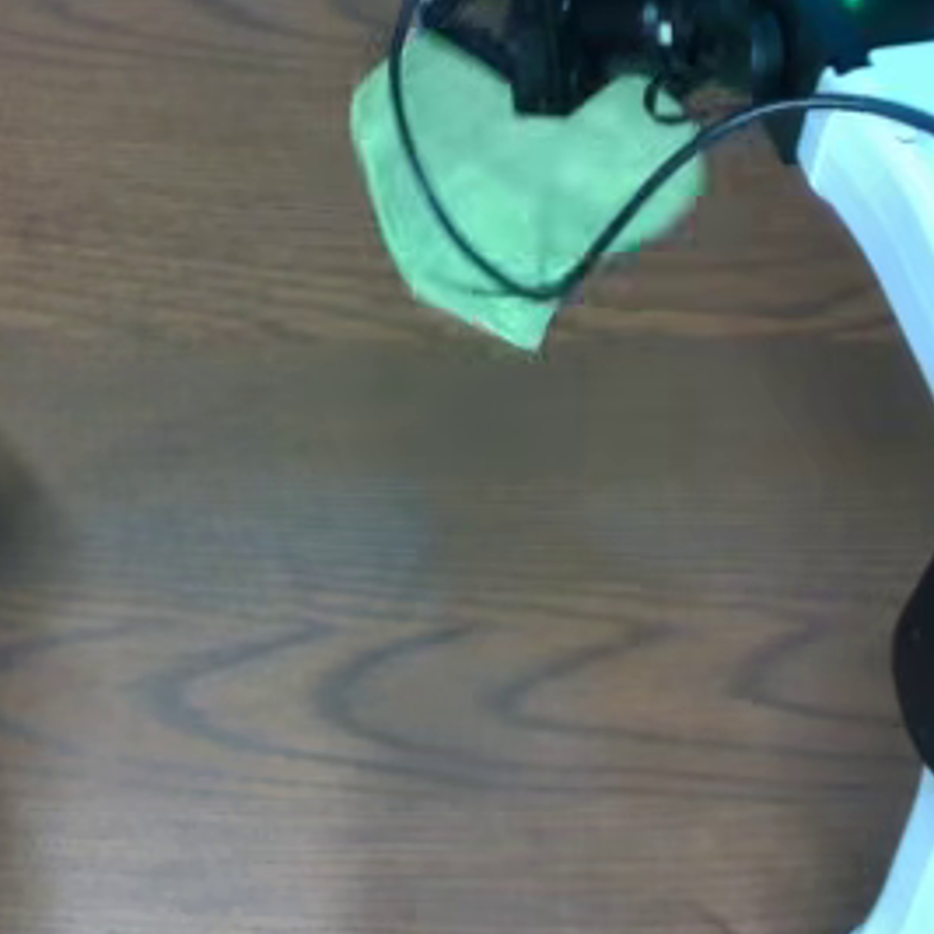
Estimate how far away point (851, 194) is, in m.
0.579
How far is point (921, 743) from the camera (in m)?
0.542
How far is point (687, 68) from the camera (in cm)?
69.4
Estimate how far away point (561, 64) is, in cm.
69.9
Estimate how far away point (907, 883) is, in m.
0.623
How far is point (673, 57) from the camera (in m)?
0.692
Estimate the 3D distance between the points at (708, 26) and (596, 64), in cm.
5.9
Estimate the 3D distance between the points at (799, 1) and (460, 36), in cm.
21.3
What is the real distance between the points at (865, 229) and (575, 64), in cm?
18.0
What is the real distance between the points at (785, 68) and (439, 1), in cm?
21.7
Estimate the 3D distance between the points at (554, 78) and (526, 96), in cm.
2.0
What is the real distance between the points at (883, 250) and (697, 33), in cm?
16.0
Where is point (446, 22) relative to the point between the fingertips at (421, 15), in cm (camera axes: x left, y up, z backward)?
-1.1, -0.6, 0.9
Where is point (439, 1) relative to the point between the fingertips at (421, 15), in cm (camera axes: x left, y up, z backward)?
-0.7, 0.3, 1.6
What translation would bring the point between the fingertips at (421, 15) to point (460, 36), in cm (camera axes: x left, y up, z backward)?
-1.7, -1.4, 1.5
